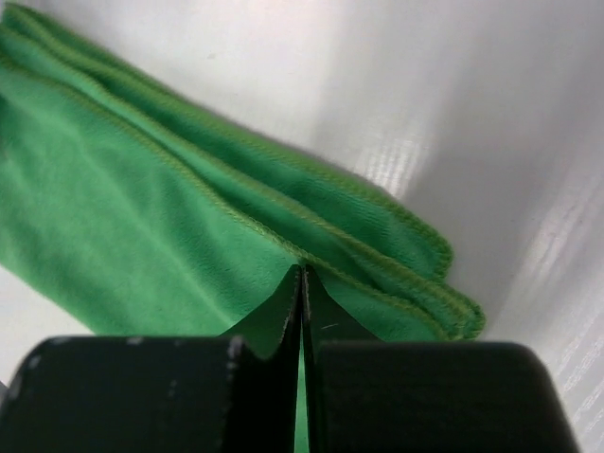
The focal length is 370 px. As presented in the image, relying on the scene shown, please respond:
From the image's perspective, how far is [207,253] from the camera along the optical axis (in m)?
0.174

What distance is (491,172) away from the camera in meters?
0.132

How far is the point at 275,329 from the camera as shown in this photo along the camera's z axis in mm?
84

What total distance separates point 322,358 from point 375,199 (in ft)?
0.382

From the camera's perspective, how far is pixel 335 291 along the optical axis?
15.2 cm

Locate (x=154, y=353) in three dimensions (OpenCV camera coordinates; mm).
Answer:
(-14, 12, 33)

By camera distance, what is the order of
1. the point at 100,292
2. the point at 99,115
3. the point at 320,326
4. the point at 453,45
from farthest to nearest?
the point at 100,292 → the point at 99,115 → the point at 453,45 → the point at 320,326

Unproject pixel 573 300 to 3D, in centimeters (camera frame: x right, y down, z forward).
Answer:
(9.7, 2.7, 13.0)

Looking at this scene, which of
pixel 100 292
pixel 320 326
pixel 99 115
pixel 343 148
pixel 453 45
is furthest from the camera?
pixel 100 292

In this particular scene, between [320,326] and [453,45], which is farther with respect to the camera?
[453,45]

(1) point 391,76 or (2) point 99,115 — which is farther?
(2) point 99,115

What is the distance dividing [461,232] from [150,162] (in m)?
0.144

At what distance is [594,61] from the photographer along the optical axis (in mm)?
113

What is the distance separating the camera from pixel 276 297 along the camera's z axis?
10.7cm

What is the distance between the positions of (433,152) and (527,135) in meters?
0.031

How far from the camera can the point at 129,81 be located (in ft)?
0.588

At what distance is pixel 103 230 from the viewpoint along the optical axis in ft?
0.670

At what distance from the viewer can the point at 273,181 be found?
0.533 ft

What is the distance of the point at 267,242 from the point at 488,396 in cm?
13.3

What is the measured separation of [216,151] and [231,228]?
36 mm

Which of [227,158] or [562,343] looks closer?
[562,343]

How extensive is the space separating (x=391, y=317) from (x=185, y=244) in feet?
0.332

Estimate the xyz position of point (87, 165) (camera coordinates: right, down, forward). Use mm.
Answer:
(-114, -32, 194)
